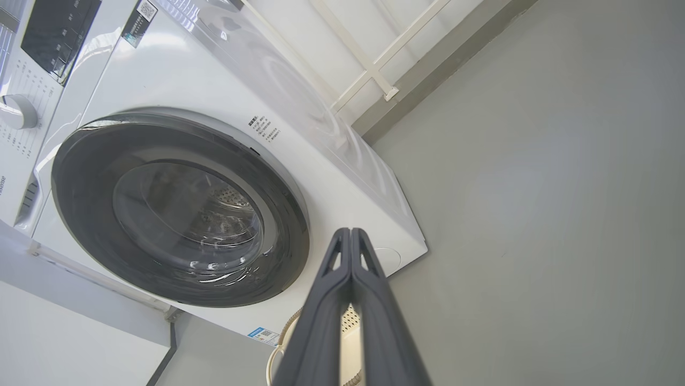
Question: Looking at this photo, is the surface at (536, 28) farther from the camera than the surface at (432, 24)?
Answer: No

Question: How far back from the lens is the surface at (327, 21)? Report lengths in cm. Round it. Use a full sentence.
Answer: Measured from the camera, the surface at (327, 21) is 98 cm away.

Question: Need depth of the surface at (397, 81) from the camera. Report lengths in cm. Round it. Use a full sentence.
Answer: Looking through the camera, the surface at (397, 81) is about 123 cm away.

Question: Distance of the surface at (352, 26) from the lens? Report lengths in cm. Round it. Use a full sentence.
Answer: From the lens, the surface at (352, 26) is about 107 cm away.

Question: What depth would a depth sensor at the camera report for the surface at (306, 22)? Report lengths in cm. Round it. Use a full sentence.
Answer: The range from the camera to the surface at (306, 22) is 101 cm.

